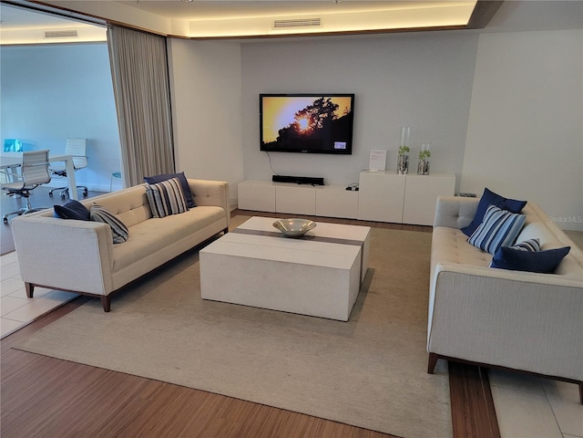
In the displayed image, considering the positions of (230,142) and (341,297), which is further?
(230,142)

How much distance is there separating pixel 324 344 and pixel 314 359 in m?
0.18

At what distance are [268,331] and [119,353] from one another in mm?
973

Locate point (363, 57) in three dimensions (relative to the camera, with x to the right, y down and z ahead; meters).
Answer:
(0.99, -2.21, 5.57)

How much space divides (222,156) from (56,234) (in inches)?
131

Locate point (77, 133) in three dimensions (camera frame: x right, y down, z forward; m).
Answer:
(-3.89, -1.55, 7.43)

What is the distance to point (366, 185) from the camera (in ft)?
18.2

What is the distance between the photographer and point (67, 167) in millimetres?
5977

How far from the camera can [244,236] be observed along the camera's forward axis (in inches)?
142

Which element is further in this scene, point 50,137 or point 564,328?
point 50,137

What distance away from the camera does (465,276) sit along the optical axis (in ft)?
7.10

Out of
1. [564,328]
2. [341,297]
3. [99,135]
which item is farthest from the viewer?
[99,135]

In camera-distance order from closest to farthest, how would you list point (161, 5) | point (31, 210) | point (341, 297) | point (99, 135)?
point (341, 297) < point (161, 5) < point (31, 210) < point (99, 135)

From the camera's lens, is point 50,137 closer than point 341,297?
No

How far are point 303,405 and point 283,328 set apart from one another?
78 centimetres

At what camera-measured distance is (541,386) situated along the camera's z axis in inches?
91.7

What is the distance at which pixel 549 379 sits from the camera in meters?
2.25

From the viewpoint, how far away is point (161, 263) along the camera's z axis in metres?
3.68

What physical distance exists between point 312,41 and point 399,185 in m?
2.30

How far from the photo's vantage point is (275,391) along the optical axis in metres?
2.27

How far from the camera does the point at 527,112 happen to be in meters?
5.08

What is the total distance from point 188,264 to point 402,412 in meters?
2.65

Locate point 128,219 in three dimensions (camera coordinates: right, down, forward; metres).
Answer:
(-1.59, 0.00, 3.98)
